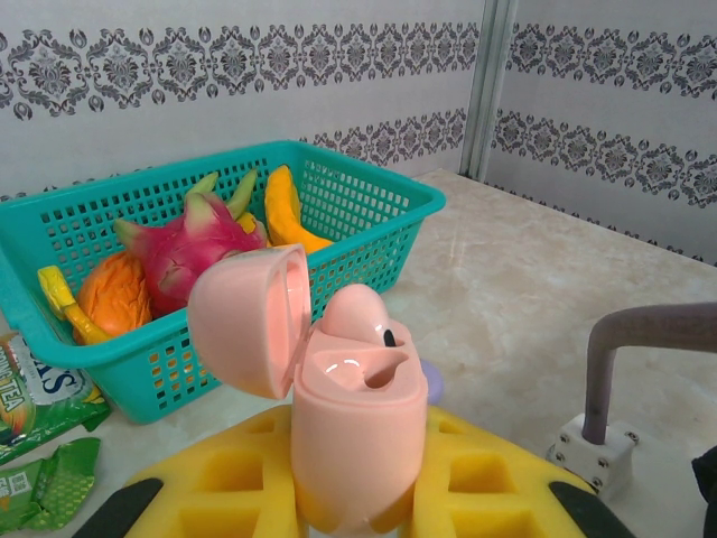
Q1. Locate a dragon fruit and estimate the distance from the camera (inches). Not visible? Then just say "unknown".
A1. (185, 252), 13.7 inches

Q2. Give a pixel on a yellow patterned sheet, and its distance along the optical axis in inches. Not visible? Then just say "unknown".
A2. unknown

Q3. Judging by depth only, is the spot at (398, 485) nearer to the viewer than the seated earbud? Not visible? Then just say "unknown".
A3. yes

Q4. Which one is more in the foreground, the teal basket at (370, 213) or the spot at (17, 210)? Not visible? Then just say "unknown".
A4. the spot at (17, 210)

